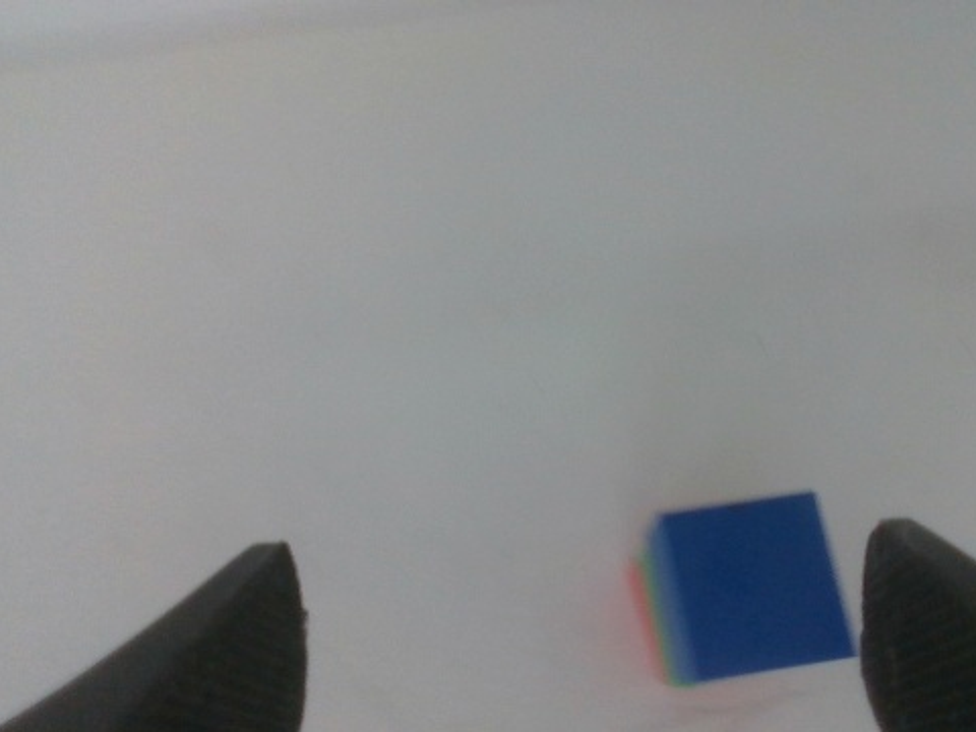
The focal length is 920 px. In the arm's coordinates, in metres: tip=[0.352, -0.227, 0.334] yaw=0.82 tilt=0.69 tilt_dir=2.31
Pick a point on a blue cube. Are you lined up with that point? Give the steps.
Blue cube: at (739, 590)
Going straight down, the gripper lands at: (543, 653)
Gap right in the picture ≈ 0.054 m
Gap up in the picture ≈ 0.013 m
Picture right, in the arm's axes = (cos(yaw), sin(yaw)) = (cos(0.82), sin(0.82)) = (0.682, 0.731)
Picture up, in the arm's axes = (-sin(yaw), cos(yaw)) = (-0.731, 0.682)
Move = gap right × picture right + gap up × picture up = 0.054 × (0.682, 0.731) + 0.013 × (-0.731, 0.682) = (0.027, 0.048) m
Goal = tip + move = (0.352, -0.227) + (0.027, 0.048) = (0.379, -0.179) m
Length of the move = √(0.027² + 0.048²) = 0.055 m
Lined up (within 0.02 m)? 0.055 ≥ 0.02, so no
